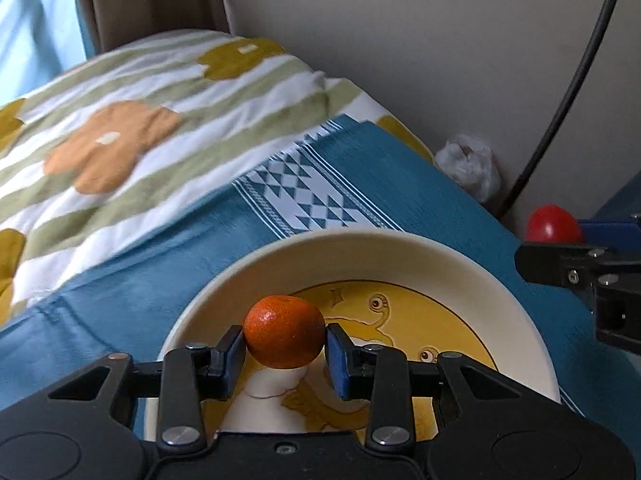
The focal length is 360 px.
> Estimate the distance from the camera to the cream bowl. Report lengths in millimetres. Answer in JSON.
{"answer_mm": 199}
> The small orange mandarin: how wide? Report lengths in millimetres. Answer in JSON.
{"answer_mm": 32}
> Estimate the true distance between the small orange mandarin near (284, 338) and the cream bowl near (388, 251). Report lengths in millimetres. Answer in JSON.
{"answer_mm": 94}
> How far is the bed quilt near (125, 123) to the blue cloth near (388, 170)? Report lengths in millimetres. Answer in JSON.
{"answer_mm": 604}
